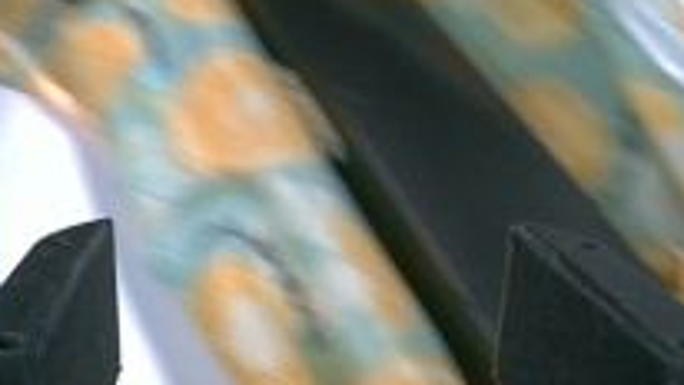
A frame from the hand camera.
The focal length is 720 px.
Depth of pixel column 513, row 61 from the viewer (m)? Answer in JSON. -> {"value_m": 0.244}
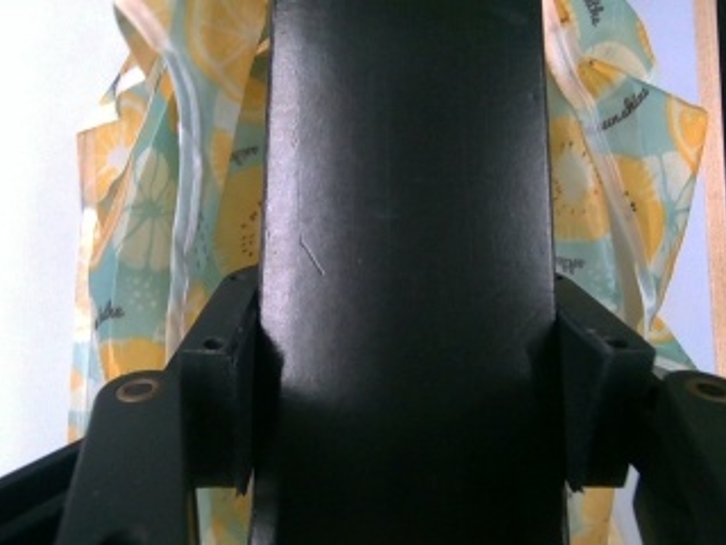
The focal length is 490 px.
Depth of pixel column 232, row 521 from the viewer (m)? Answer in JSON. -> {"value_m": 0.156}
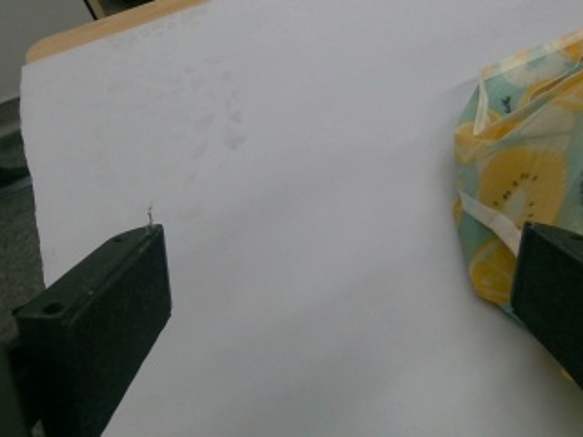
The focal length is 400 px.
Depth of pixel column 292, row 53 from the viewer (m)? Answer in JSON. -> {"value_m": 0.287}
